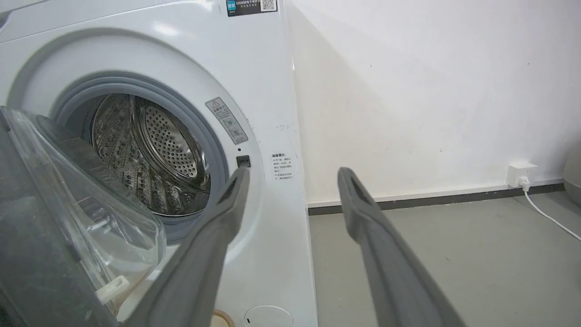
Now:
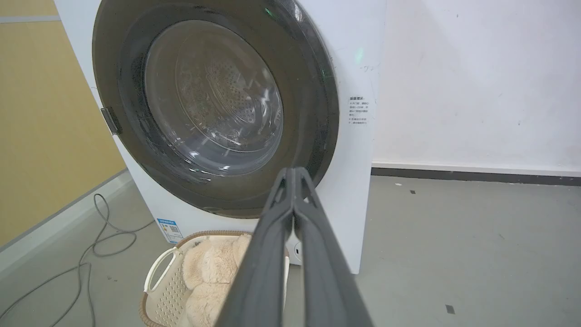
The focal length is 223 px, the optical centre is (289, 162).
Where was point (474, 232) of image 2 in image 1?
[422, 259]
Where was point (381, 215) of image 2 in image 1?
[336, 255]
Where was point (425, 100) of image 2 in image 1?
[358, 139]
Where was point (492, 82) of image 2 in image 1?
[411, 119]
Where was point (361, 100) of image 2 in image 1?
[283, 156]
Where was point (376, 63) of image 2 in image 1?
[290, 122]
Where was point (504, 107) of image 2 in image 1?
[426, 139]
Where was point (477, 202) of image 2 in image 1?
[421, 228]
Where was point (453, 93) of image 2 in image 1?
[381, 131]
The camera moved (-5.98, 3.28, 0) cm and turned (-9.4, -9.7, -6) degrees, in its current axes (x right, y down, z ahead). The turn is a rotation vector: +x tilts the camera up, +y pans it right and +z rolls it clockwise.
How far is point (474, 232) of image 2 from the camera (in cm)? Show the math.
Match in image 1: (422, 259)
Lens distortion: too large to triangulate
Estimated depth: about 70.8 cm
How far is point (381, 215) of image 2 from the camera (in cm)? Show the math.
Match in image 1: (336, 255)
Lens distortion: small
With the camera's turn undone = (336, 255) rotated by (9.4, 9.7, 6) degrees = (365, 224)
Parallax in x = 365 - 381 = -16 px
Pixels from centre = 365 - 289 = 76 px
Depth = (focal length * move right - pixels from centre * move ahead) / parallax = (223 * (-5.98) - 76 * 0) / (-16) = (-1333.54 - 0) / (-16) = -1333.54 / (-16) = 83.3 cm
